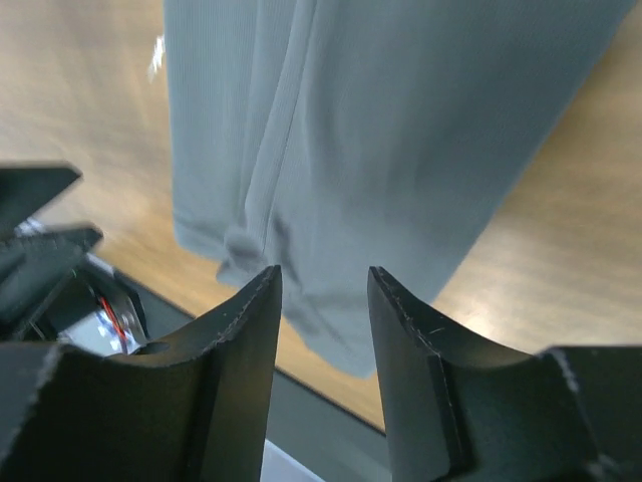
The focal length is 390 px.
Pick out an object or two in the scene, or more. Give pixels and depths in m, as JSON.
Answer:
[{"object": "cloth", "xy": [324, 276], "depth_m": 0.236}]

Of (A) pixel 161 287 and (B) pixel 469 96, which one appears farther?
(A) pixel 161 287

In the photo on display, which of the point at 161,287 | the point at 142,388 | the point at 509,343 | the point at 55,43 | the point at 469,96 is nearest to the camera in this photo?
the point at 142,388

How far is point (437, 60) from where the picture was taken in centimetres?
13.9

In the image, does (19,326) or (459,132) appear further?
(19,326)

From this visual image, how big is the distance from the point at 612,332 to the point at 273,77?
196mm

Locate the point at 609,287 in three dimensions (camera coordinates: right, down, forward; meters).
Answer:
(0.112, 0.015, 0.148)

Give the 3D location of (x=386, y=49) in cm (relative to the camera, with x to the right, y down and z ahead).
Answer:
(2.4, -7.9, 14.8)

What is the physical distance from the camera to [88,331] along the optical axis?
445mm

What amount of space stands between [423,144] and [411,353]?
4.24 inches

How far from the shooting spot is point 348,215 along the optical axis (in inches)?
8.00

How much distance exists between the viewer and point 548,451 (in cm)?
3.6

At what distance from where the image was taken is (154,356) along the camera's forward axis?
2.69 inches

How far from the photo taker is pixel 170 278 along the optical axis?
37.1cm

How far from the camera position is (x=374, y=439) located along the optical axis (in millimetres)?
290

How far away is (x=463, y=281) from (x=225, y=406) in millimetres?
140

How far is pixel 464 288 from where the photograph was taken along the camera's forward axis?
0.607 feet

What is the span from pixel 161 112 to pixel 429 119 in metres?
0.201
